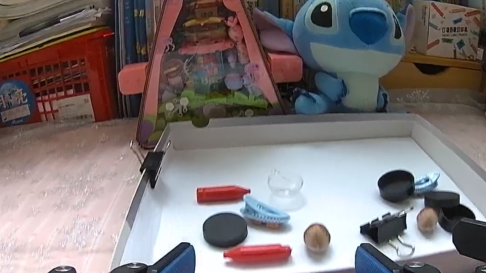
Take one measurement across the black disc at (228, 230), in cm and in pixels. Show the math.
True span ≈ 3.4 cm
Edges: (202, 232), (248, 229)
Span in the image = √((248 - 202)² + (232 - 229)²) = 46 px
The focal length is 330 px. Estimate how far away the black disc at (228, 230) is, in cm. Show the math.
Distance = focal length × true span / span in the image = 330 × 3.4 / 46 = 24.4 cm
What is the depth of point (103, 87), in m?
0.408
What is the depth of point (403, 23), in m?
0.428
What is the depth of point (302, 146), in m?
0.370
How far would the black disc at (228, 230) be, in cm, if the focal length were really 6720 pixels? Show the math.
Distance = focal length × true span / span in the image = 6720 × 3.4 / 46 = 496.7 cm
